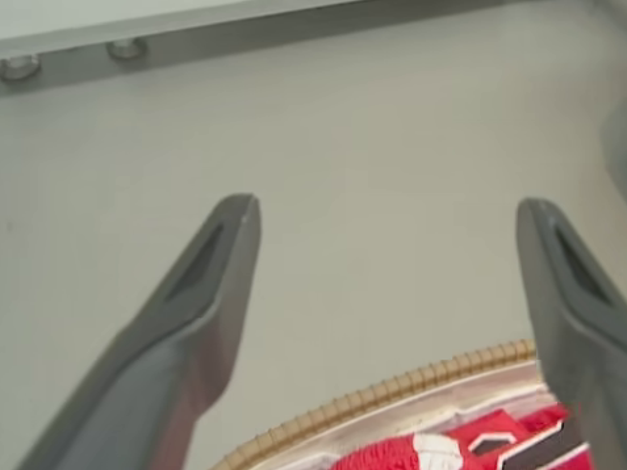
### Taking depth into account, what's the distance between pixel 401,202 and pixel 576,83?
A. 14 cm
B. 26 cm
B. 26 cm

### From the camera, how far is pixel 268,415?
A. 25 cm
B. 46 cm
B. 46 cm

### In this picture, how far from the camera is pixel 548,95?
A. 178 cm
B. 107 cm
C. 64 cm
C. 64 cm

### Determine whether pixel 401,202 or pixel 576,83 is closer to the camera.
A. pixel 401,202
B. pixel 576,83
A. pixel 401,202

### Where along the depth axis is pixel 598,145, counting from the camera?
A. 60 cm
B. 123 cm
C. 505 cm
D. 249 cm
A. 60 cm

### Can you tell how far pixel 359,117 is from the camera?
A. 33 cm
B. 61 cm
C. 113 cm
B. 61 cm

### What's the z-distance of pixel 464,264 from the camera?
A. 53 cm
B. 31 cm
A. 53 cm

